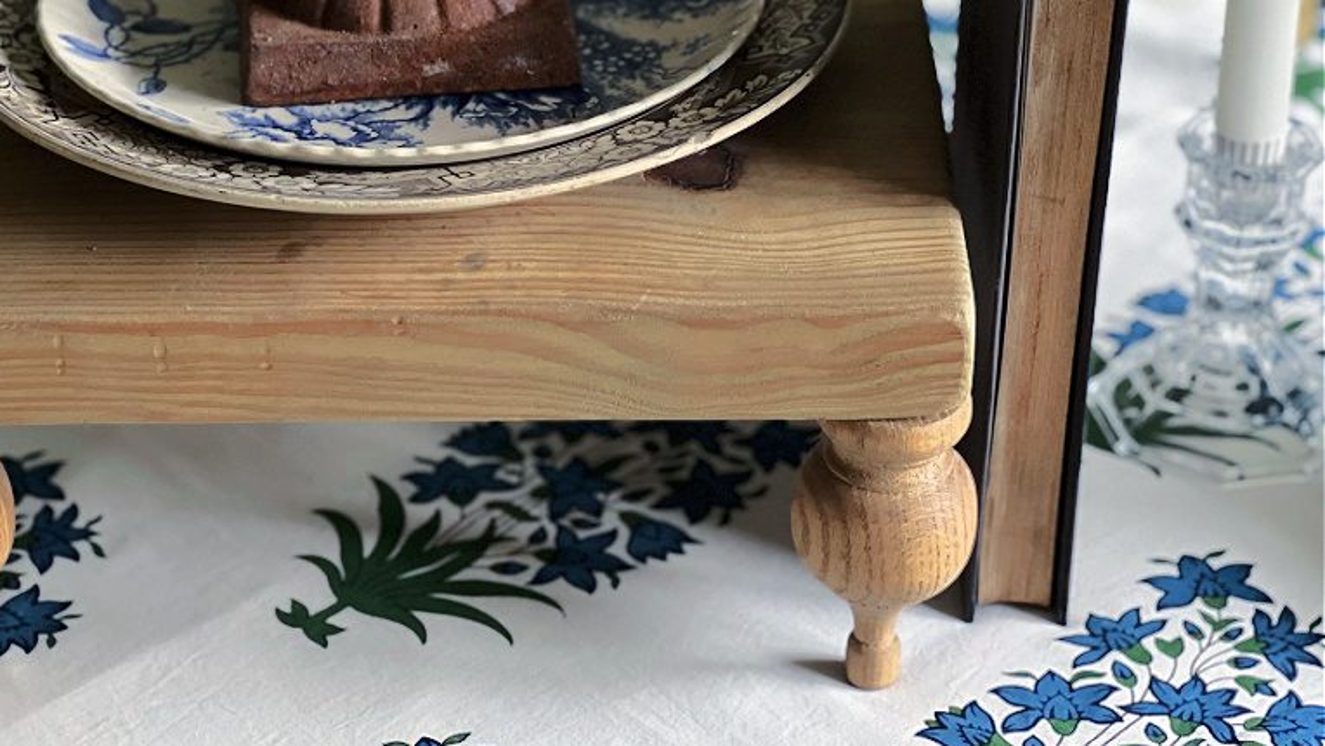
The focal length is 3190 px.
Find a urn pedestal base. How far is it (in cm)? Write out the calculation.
Location: (399, 54)
Edge pixels: (243, 37), (576, 40)
Span in pixels = sqrt((576 - 243)**2 + (40 - 37)**2) = 333 px
Actual span ~ 9.4 cm
Depth = focal length * actual span / span in pixels = 3190 * 9.4 / 333 = 90.0 cm
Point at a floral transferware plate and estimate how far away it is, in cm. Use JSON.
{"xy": [469, 184], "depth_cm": 84.8}
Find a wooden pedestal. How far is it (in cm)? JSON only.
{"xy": [429, 309], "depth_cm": 83.8}
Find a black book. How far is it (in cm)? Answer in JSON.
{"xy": [1036, 125], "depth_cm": 84.9}
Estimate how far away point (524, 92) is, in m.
0.906
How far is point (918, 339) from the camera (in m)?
0.833
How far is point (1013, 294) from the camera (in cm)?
87.4
